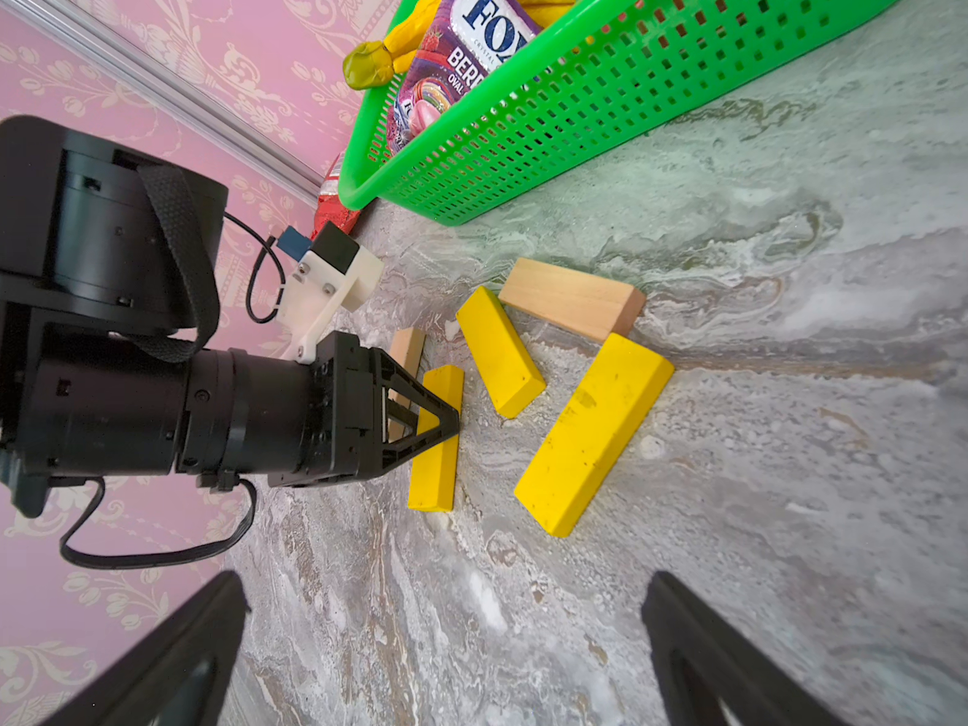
- the slanted yellow block at (510, 374) horizontal side vs hand: right
- estimated depth of the longer-looking yellow block at (629, 374): 186 mm
- in-plane offset from the tool axis to the wood block at (592, 305): right: 78 mm / up: 16 mm
